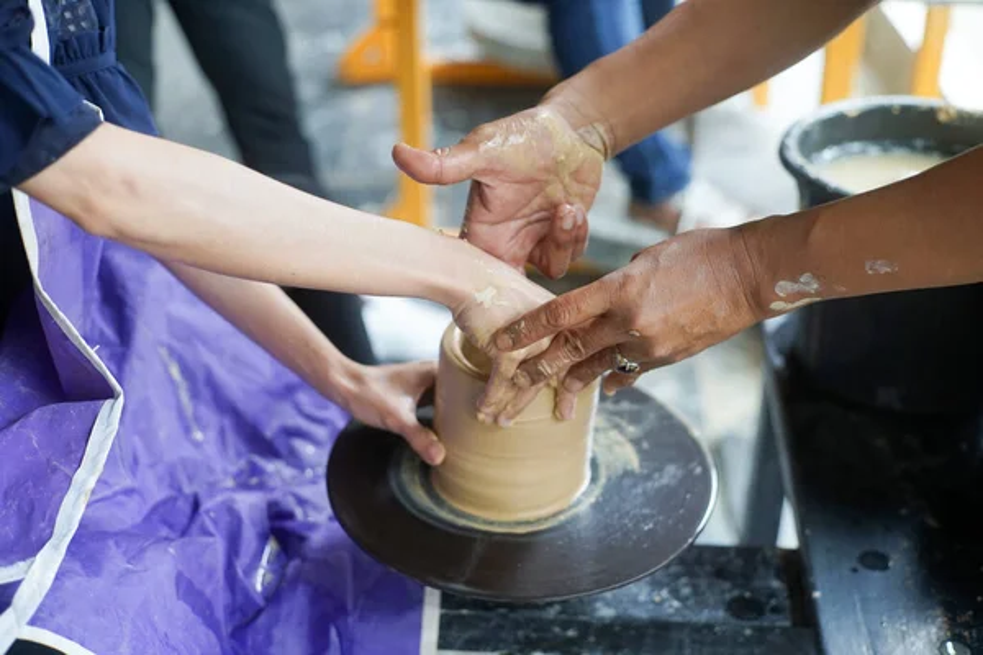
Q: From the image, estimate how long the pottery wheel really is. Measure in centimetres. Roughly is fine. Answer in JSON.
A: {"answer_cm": 25}
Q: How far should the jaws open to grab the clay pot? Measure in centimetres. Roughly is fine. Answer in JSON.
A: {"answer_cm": 12}
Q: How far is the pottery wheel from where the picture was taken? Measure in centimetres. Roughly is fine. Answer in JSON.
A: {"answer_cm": 108}
